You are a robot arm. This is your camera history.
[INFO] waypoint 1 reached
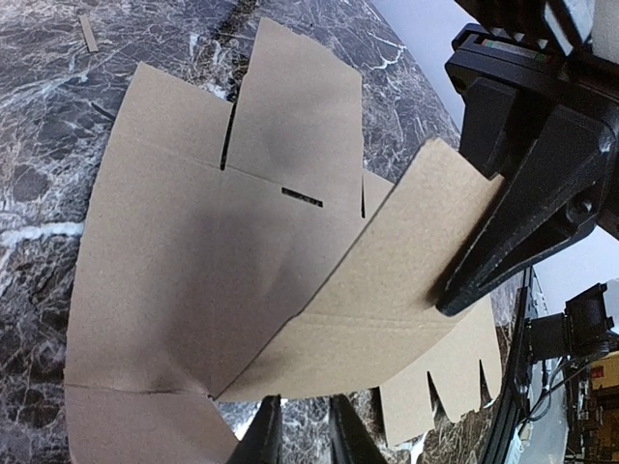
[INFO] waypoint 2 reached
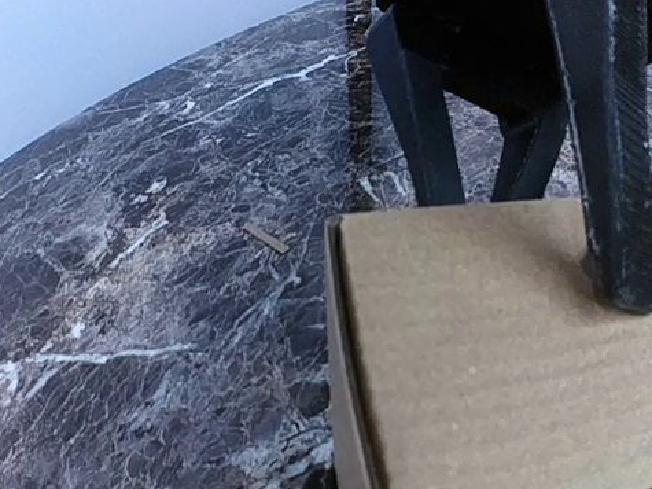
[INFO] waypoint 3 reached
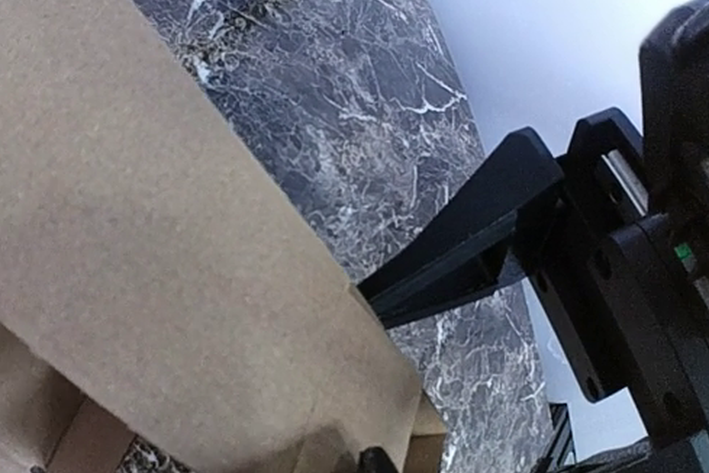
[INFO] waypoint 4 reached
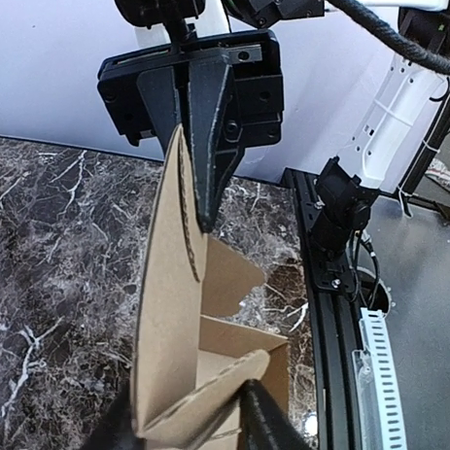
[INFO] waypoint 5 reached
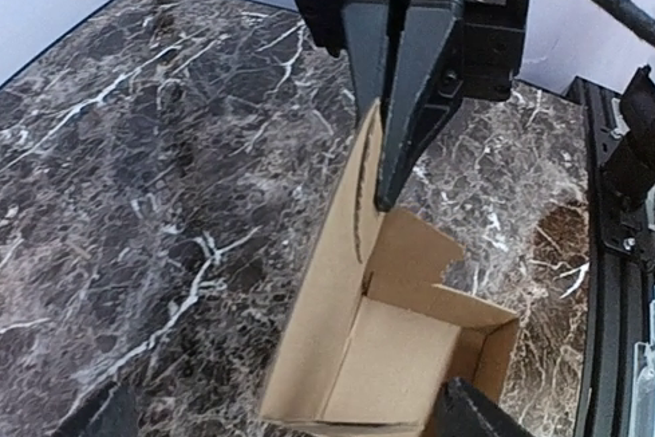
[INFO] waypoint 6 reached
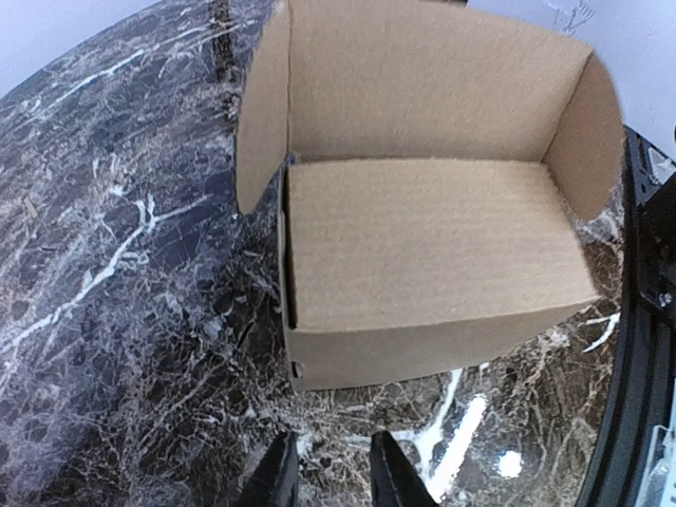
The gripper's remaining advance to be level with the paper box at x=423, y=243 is 36 mm.
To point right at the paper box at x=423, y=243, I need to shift 25 mm to the right and 47 mm up.
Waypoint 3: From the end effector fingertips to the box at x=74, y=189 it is 72 mm.
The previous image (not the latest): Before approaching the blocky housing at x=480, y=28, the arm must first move 80 mm to the right and 68 mm up.
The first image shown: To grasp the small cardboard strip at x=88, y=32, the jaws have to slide left.
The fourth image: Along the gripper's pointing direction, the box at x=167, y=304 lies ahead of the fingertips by 10 mm.
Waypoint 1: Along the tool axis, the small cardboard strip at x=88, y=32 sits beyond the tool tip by 97 mm.
